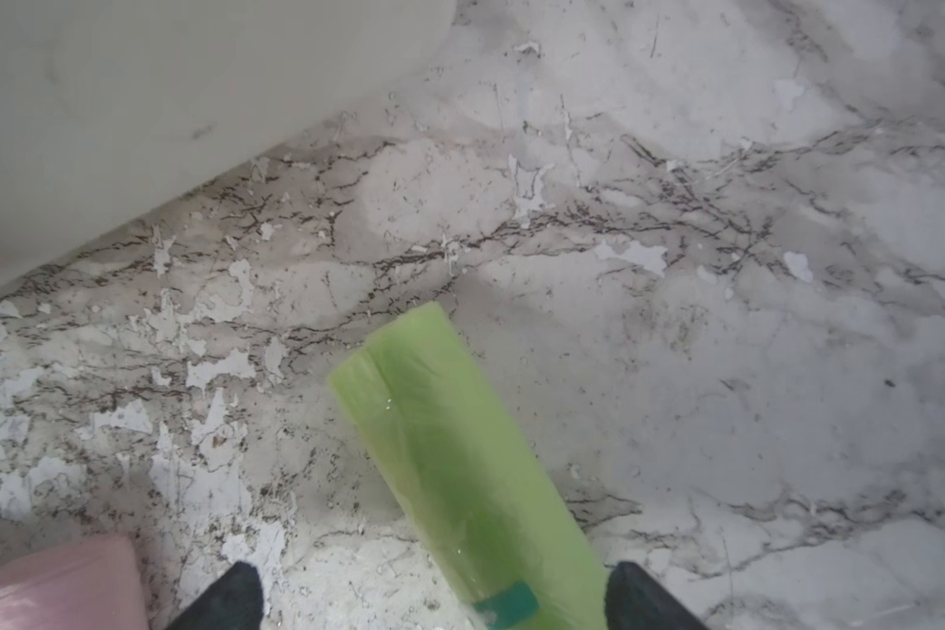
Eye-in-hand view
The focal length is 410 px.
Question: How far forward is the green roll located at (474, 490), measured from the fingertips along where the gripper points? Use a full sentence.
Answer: Depth-wise, along the approach, the green roll located at (474, 490) lies in front of the fingers by 3.4 centimetres.

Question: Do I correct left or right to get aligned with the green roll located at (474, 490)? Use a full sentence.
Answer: Aligning the TCP with the green roll located at (474, 490) requires a shift to the right.

